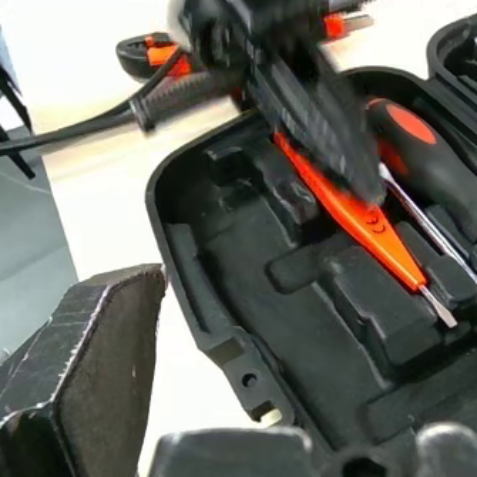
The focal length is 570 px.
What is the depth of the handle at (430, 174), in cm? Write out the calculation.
True span ≈ 2.3 cm
Edges: (414, 193), (453, 149)
Span in pixels = sqrt((453 - 414)^2 + (193 - 149)^2) = 59 px
Distance from the camera = focal length * true span / span in pixels = 570 * 2.3 / 59 = 22.2 cm
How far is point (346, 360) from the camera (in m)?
0.20
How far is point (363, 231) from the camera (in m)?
0.22
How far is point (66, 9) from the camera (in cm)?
40.0
